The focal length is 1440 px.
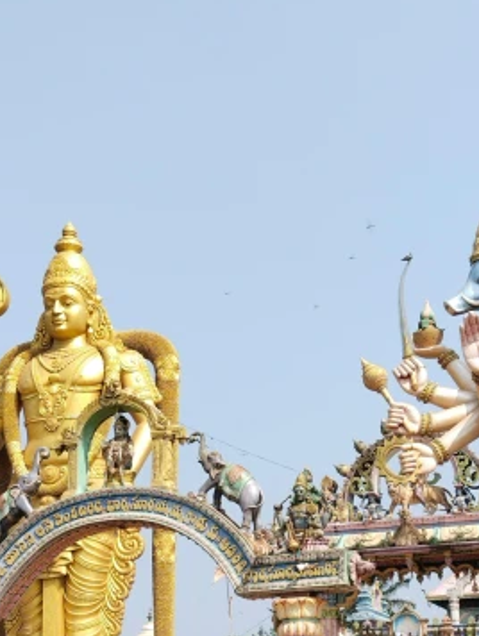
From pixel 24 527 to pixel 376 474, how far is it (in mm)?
9040

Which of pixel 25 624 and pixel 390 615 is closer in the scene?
pixel 25 624

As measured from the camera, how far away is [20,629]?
19.9 m

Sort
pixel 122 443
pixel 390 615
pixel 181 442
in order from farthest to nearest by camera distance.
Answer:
pixel 390 615
pixel 122 443
pixel 181 442

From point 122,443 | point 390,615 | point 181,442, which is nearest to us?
point 181,442

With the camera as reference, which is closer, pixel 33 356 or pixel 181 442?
pixel 181 442

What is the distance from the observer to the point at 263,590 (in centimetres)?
1371

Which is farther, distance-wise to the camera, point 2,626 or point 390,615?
point 390,615

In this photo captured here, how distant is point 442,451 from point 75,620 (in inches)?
232

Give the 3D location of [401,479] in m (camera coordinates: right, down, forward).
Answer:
(2.12, 2.12, 18.72)

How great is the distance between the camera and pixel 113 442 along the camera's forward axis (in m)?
18.8

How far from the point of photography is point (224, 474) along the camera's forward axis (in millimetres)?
14544

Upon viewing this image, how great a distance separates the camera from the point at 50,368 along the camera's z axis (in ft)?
68.4

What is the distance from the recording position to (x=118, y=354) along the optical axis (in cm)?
2089

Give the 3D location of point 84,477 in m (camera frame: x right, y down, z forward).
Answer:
(-1.86, 1.93, 17.38)

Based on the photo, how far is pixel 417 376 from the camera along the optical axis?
17641mm

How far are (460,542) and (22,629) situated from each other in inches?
254

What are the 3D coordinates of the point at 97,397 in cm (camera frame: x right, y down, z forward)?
(-190, 107, 1946)

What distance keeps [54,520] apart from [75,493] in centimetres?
37

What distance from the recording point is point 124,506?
14.8 meters

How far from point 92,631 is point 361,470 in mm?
5582

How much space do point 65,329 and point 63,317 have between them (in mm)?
187

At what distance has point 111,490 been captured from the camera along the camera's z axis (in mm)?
14914
